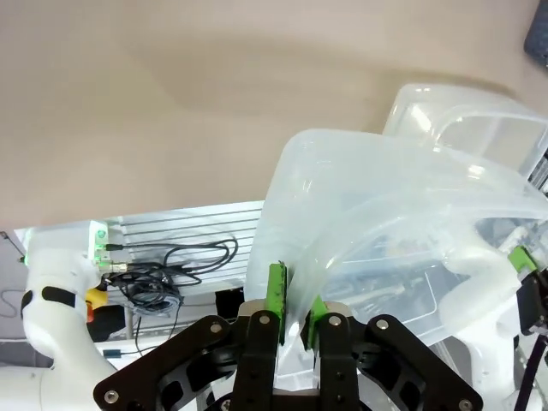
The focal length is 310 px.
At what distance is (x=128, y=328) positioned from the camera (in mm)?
744

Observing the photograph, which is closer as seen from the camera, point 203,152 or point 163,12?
point 163,12

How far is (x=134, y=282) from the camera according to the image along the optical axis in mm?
666

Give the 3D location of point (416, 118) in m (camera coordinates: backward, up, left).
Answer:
(-0.335, 0.110, -0.170)

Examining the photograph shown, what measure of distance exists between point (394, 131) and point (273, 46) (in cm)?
19.7

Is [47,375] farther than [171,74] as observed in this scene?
Yes

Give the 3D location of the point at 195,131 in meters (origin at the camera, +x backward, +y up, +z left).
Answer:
(-0.314, 0.083, 0.083)

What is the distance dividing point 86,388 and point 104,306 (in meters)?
0.476

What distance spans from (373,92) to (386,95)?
22 mm

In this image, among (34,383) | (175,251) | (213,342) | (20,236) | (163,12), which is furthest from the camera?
(175,251)

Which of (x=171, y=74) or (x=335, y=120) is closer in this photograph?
(x=171, y=74)

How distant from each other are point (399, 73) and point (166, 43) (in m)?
0.263

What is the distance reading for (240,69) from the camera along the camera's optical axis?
27.8cm

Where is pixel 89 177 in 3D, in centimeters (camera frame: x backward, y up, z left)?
(-31.0, 3.7, 21.1)

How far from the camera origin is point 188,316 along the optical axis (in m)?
0.819

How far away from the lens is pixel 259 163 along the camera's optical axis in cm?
37.4

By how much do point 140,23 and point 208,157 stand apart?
0.549ft

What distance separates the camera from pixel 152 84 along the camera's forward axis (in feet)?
0.855

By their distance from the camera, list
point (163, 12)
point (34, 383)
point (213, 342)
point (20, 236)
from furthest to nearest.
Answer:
point (20, 236), point (34, 383), point (163, 12), point (213, 342)

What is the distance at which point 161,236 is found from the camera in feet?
2.013

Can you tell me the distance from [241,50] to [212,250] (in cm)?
51.3

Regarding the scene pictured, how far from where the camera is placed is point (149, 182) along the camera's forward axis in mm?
345

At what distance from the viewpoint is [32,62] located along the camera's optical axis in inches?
7.70
